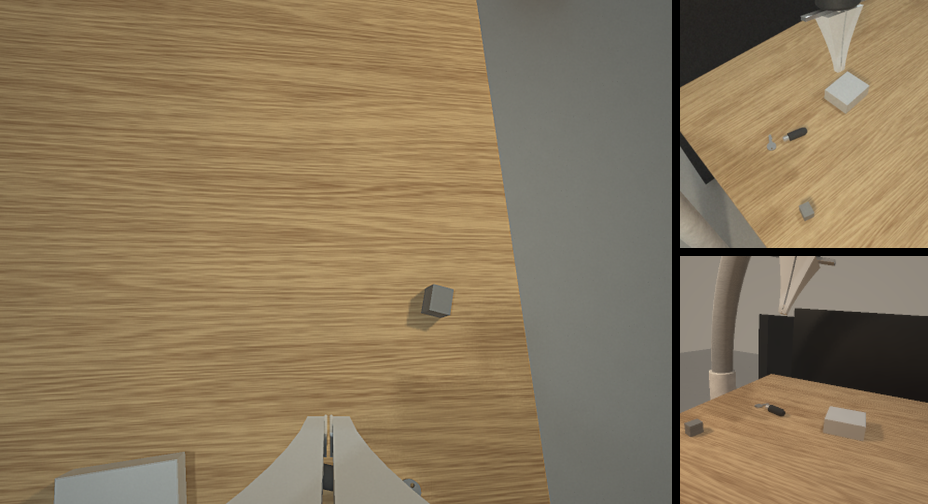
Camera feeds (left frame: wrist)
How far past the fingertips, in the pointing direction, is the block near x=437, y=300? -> The block near x=437, y=300 is 23.4cm ahead.
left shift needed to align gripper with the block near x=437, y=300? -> No.
